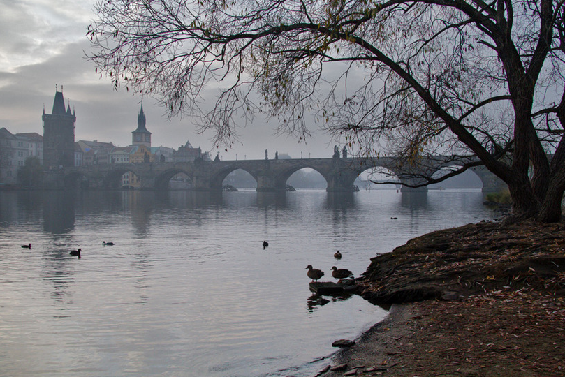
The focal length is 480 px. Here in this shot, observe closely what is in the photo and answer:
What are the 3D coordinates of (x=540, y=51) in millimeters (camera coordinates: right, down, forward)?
(5867, -3116, 10828)

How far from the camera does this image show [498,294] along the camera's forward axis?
773 cm

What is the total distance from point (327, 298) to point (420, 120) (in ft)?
14.4

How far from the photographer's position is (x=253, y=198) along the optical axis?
70.3 m

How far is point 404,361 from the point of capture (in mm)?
5466

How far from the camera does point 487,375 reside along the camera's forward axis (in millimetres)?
4661

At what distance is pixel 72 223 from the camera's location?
29.2 meters

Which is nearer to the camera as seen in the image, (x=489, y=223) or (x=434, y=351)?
(x=434, y=351)

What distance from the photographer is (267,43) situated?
886 centimetres

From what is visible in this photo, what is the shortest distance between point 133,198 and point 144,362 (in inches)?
2499

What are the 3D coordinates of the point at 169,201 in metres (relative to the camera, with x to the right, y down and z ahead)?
(-14.22, 1.62, 60.34)

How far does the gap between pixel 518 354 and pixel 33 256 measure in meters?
15.6

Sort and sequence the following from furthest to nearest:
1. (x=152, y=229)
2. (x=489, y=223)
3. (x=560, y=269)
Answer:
(x=152, y=229), (x=489, y=223), (x=560, y=269)

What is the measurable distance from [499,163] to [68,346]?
31.5 feet

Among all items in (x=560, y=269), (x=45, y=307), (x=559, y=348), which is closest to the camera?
(x=559, y=348)

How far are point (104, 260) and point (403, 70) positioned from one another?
11.2 metres

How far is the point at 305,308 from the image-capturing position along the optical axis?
953cm

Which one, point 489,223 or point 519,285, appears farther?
point 489,223

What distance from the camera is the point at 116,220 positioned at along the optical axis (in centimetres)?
3162

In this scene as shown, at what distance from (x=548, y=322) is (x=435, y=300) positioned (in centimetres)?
246

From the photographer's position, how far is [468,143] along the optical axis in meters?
10.5

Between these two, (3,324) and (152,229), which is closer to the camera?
(3,324)

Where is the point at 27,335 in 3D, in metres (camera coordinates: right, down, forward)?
(-4.22, 2.43, 7.98)
